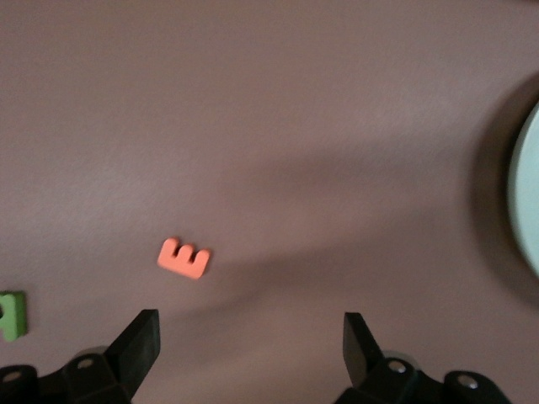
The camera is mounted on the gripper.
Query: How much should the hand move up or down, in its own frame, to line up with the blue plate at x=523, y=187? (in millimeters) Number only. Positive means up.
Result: 69
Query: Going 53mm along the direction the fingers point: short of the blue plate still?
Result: yes
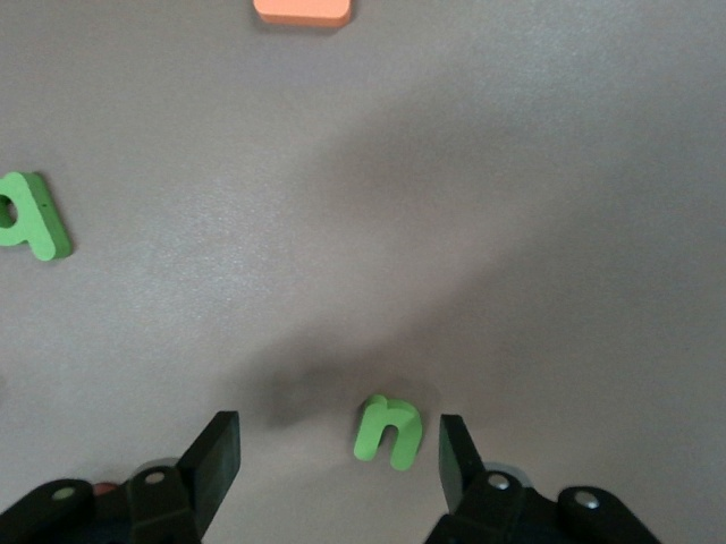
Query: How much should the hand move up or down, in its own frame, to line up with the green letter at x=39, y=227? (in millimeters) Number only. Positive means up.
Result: 80
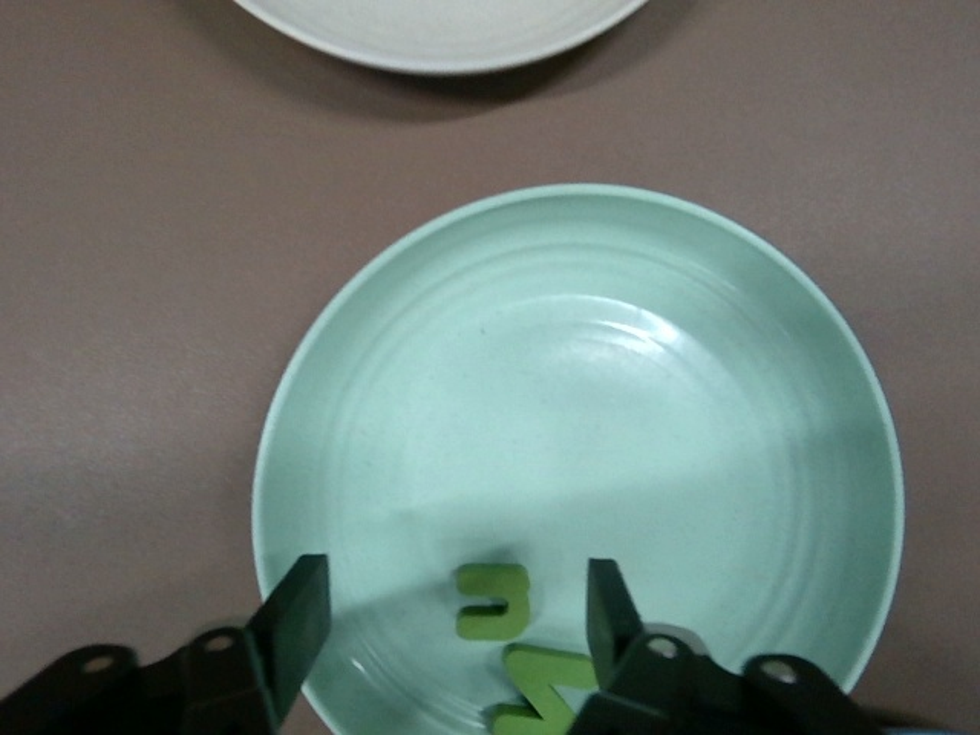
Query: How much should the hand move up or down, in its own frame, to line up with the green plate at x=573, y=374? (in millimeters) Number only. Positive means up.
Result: 59
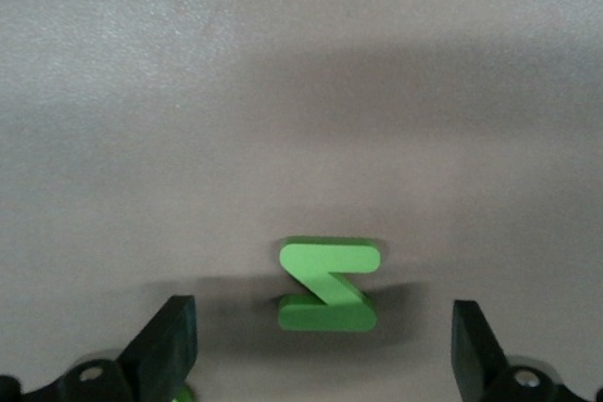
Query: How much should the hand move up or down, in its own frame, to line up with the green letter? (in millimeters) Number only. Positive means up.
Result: 25
